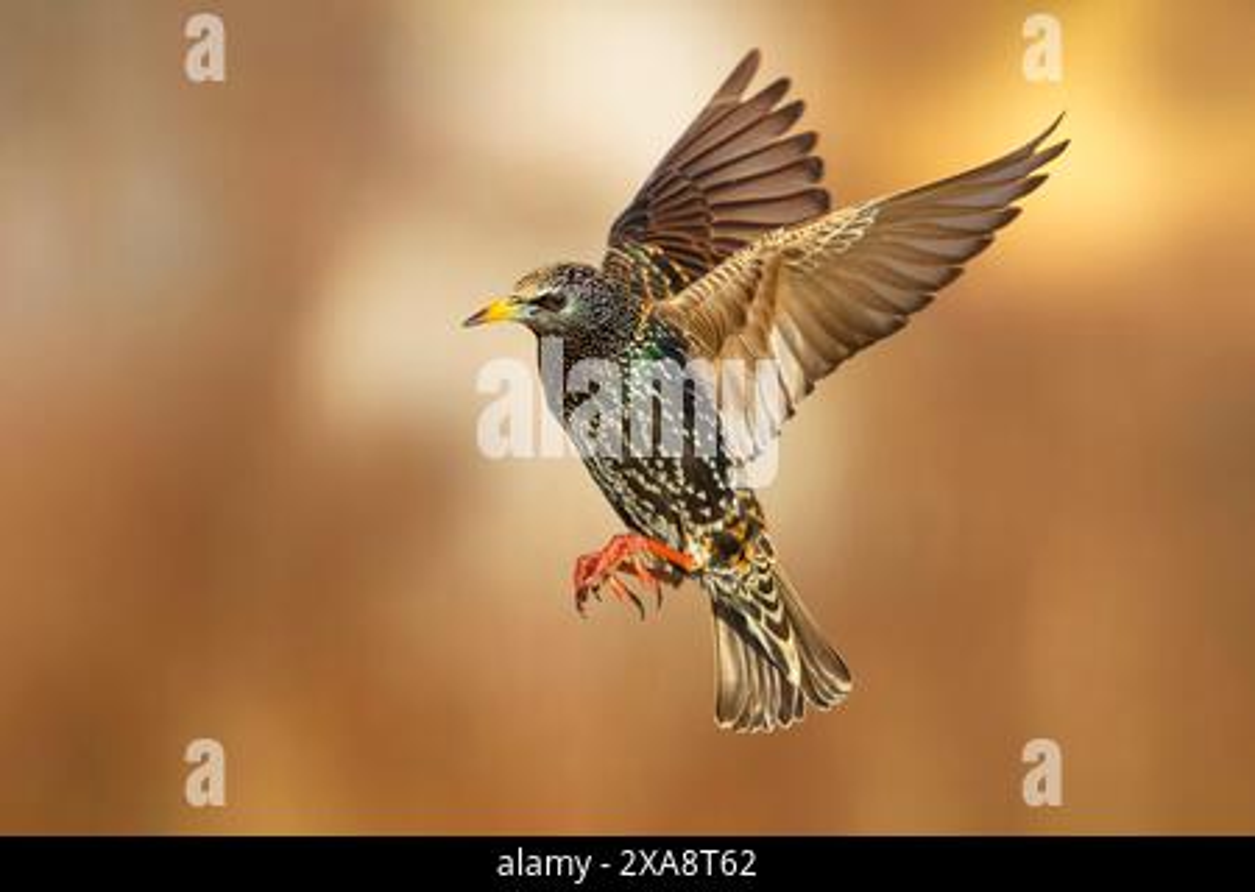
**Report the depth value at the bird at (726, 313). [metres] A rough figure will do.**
0.91 meters

